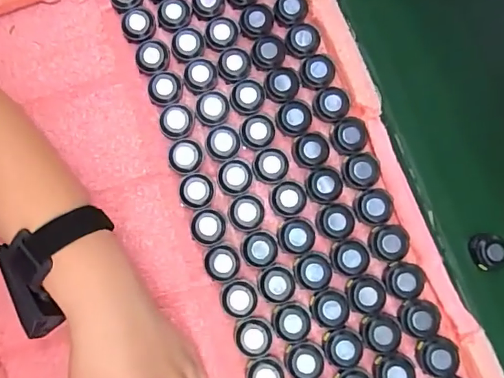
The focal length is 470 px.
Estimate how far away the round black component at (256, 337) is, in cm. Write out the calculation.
Edges: (254, 318), (254, 357)
Actual span ≈ 3.1 cm
Span in the image = 357 − 318 = 39 px
Distance from the camera = focal length × actual span / span in the image = 470 × 3.1 / 39 = 37.4 cm
